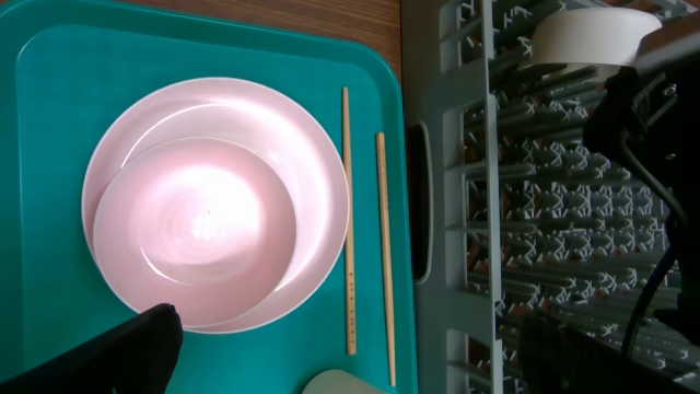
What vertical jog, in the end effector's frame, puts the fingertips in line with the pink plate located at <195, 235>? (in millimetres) Down by 68 millimeters.
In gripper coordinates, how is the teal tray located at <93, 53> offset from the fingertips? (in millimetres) Left by 177 millimeters, up by 55 millimeters, forward by 190 millimeters.
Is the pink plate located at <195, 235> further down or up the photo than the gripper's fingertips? Up.
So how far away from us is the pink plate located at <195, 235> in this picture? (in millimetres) 262 millimeters.
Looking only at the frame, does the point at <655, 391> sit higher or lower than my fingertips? Lower.
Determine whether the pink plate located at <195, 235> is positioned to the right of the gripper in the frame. No.
